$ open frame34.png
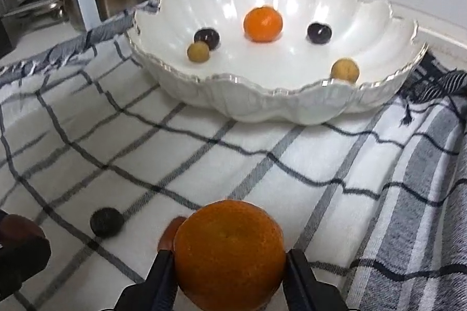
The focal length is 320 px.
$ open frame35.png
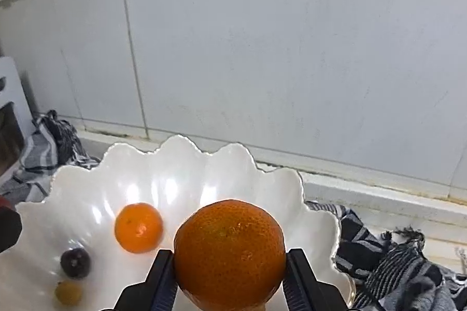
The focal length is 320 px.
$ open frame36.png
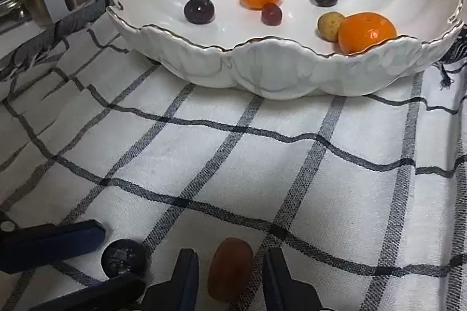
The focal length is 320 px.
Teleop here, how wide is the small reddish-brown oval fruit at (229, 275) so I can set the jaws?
0.7 inches, roughly.
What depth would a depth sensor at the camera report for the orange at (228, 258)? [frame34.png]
I'd estimate 4.0 inches.
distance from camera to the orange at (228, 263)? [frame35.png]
Roughly 4.0 inches.
